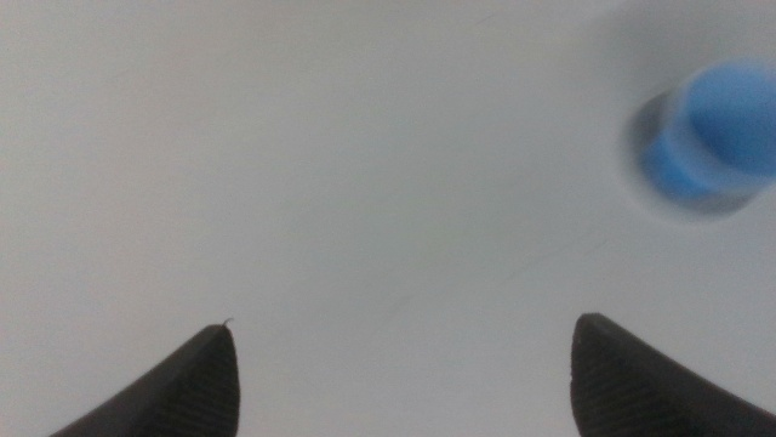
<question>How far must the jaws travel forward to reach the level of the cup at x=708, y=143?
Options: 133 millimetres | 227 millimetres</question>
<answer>227 millimetres</answer>
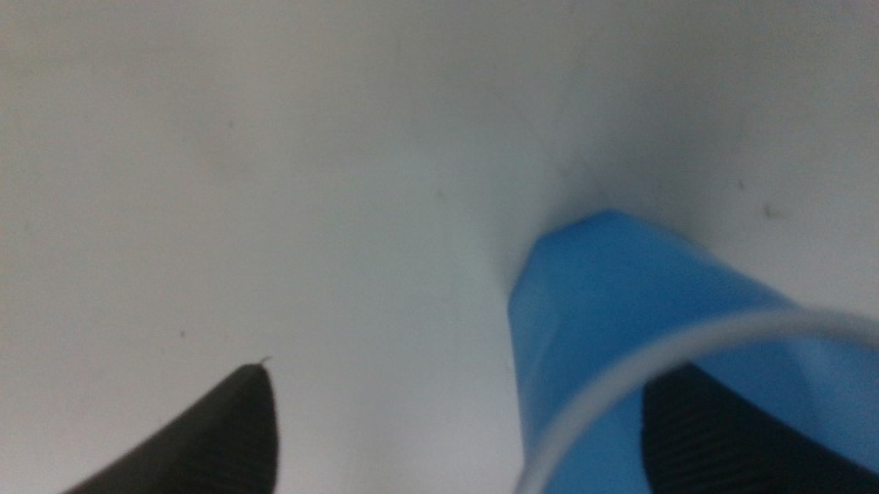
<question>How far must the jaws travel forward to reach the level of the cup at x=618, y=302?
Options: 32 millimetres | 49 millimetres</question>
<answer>32 millimetres</answer>
